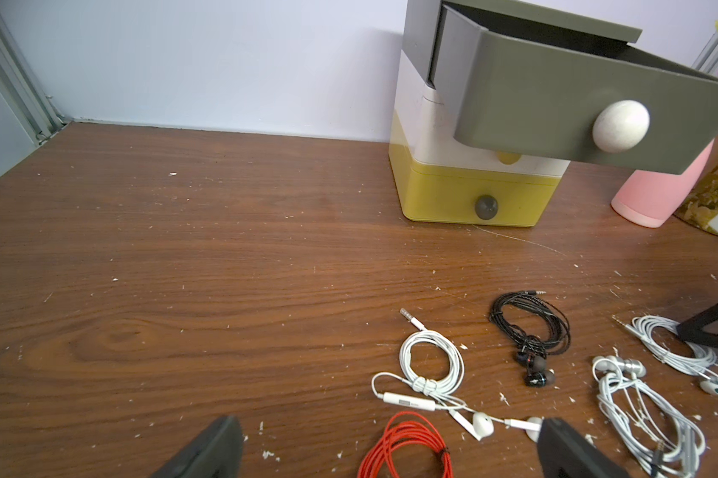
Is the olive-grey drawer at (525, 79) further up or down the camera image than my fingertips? The olive-grey drawer at (525, 79) is further up in the camera image.
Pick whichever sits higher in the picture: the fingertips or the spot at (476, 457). In the picture, the fingertips appear higher than the spot at (476, 457).
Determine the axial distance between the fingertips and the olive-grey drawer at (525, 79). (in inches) 6 inches.
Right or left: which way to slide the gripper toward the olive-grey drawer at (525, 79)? I'd say right.
